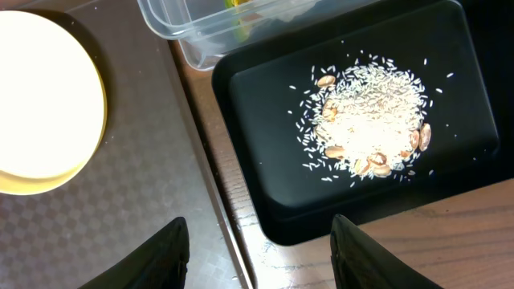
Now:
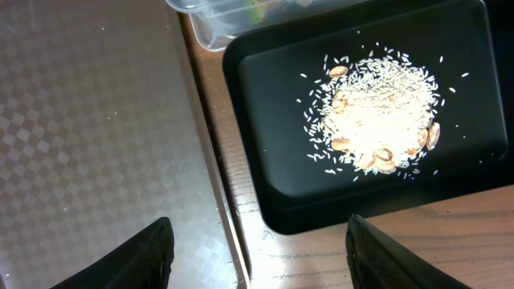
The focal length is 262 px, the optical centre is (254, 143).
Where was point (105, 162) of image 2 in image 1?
[105, 186]
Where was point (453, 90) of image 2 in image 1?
[440, 90]
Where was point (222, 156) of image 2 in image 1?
[219, 172]
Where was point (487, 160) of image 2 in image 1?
[481, 157]
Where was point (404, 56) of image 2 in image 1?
[389, 61]
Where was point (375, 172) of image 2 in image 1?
[371, 176]
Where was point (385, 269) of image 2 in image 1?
on the gripper
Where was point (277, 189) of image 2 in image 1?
[276, 201]
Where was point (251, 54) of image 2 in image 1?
[240, 71]
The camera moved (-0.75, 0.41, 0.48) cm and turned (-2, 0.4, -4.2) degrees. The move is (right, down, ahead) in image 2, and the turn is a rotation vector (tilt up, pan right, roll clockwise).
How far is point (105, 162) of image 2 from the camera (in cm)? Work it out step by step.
In image 1: (105, 186)
Lens distortion: small
With the camera's turn undone = (105, 186) rotated by (2, -0.4, 4.2) degrees = (101, 166)
Disparity in x = 101 − 105 = -4 px, too small to triangulate
Depth ≈ 28.3 cm
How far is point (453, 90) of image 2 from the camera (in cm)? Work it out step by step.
In image 1: (440, 90)
Lens distortion: small
With the camera's turn undone = (440, 90) rotated by (2, -0.4, 4.2) degrees = (442, 94)
Disparity in x = 442 − 453 = -11 px
Pixels from centre = 442 − 254 = 188 px
Depth = (focal length × move right − pixels from centre × move ahead) / disparity = (262 × (-0.75) − 188 × 0.48) / (-11) = (-196.5 − 90.24) / (-11) = -286.74 / (-11) = 26.1 cm
